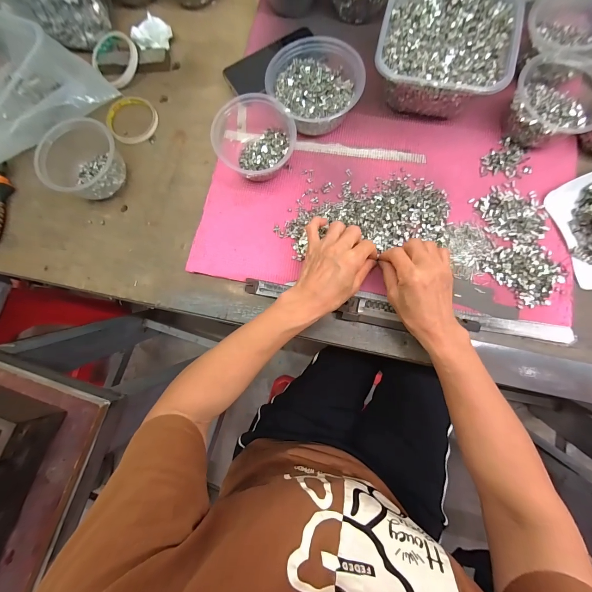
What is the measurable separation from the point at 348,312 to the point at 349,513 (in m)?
0.222

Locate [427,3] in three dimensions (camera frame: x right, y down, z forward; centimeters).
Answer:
(18.2, -40.6, 38.8)

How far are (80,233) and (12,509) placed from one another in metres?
0.403

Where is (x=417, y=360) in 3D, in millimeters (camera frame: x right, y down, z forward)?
(165, 88, 379)

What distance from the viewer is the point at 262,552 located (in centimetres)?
22.6

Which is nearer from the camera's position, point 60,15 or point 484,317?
point 484,317

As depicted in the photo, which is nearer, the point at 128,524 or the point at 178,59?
the point at 128,524

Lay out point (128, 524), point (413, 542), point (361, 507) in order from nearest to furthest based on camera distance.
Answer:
1. point (128, 524)
2. point (413, 542)
3. point (361, 507)

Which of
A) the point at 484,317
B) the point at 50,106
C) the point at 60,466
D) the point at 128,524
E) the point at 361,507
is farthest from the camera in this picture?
the point at 50,106

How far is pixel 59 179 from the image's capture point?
1.380ft

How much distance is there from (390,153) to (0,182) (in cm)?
61.2

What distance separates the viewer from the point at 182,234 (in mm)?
435

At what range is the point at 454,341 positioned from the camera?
12.37 inches

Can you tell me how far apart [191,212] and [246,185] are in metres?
0.097

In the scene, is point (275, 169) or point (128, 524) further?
point (275, 169)

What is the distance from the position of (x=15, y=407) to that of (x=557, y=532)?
0.651 meters

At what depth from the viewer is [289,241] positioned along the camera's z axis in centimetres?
40.7

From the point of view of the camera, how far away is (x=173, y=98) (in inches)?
18.65

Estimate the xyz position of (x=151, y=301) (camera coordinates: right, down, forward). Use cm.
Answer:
(-21.7, 0.8, 42.1)

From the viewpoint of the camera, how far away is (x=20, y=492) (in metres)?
0.393

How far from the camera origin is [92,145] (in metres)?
0.490

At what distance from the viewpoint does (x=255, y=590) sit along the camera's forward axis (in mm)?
200

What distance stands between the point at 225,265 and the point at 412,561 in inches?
15.28
